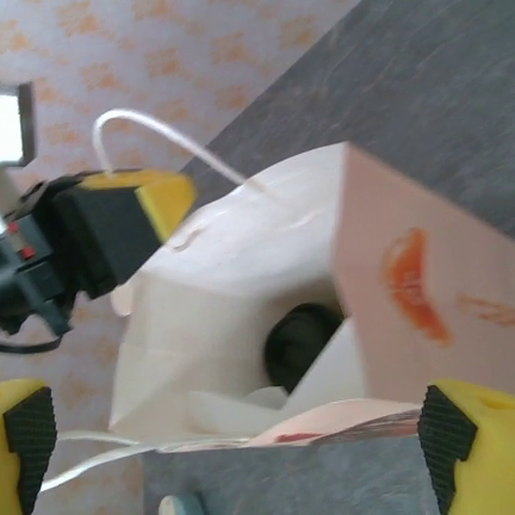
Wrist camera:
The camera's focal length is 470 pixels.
> Going 28 cm along the direction the fingers point: short of the bag at column 445, row 287 still? Write 1 for yes and 0 for no.
0
> Would moving the gripper 51 cm in its pointing direction leave it still before the round black lid at column 306, row 342? Write 1 for yes and 0 for no.
0
> does the gripper need to shift right to line up with the bag at column 445, row 287
Write 1 for yes and 0 for no.
1
